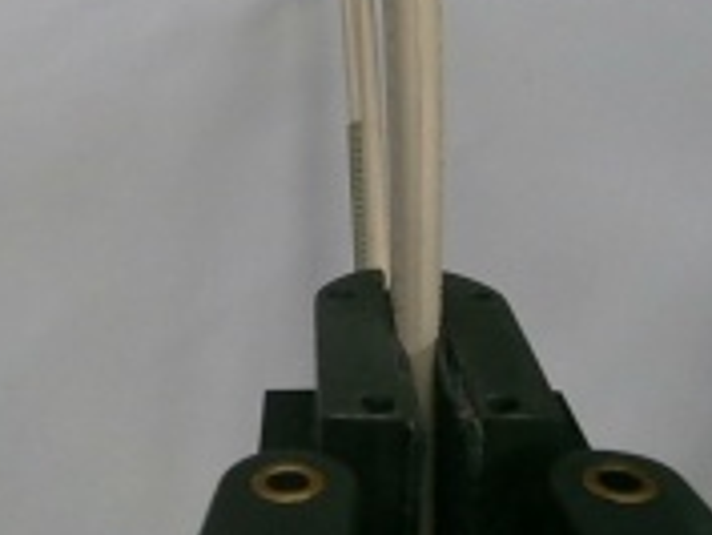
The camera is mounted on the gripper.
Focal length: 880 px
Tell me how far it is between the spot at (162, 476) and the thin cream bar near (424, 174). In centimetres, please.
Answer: Approx. 13.4 centimetres.
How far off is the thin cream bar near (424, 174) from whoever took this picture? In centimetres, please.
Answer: Approx. 9.0 centimetres.
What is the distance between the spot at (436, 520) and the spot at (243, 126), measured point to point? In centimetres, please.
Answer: Approx. 20.6 centimetres.
